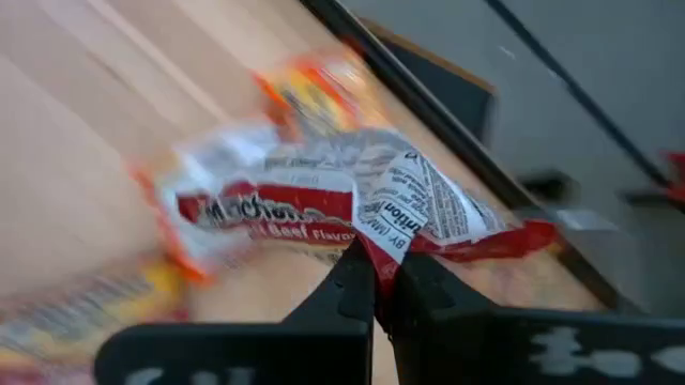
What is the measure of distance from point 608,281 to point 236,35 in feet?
1.720

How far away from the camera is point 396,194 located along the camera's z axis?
3.89 inches

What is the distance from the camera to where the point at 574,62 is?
1.600 meters

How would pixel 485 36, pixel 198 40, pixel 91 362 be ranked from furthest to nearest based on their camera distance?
pixel 485 36 > pixel 198 40 > pixel 91 362

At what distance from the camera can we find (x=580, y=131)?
156.0cm

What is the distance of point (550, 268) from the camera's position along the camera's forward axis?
0.426m

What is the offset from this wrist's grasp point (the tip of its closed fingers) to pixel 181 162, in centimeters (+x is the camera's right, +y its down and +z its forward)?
(-15.2, -4.7, 19.7)

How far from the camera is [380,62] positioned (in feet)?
1.234

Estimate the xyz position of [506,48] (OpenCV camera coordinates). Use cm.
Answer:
(72.3, -63.5, 150.6)

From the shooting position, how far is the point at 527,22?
155.1 centimetres

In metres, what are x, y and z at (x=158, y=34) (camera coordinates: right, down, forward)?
(-0.176, -0.154, 0.333)

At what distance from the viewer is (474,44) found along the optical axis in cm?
146.1

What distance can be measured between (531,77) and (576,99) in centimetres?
25.8

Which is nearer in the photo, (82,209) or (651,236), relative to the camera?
(82,209)

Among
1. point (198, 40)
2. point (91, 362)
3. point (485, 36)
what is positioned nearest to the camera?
point (91, 362)

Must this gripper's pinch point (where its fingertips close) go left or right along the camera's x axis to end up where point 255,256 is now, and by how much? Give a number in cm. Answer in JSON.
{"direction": "left", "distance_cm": 9.1}

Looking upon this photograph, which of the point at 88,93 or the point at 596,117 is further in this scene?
the point at 596,117

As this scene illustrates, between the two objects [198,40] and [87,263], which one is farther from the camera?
[198,40]

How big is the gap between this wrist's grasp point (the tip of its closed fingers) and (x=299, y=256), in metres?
0.241

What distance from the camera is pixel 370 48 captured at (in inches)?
14.79

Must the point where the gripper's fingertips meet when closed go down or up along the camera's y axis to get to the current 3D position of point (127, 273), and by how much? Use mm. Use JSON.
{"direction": "down", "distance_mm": 50}

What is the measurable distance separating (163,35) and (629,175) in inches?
78.23

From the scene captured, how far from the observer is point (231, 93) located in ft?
1.129

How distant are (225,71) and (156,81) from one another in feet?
0.210

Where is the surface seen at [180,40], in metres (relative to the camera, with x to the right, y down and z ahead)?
(-0.158, -0.151, 0.337)

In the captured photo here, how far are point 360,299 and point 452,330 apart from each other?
0.058ft

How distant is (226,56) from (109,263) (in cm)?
22.1
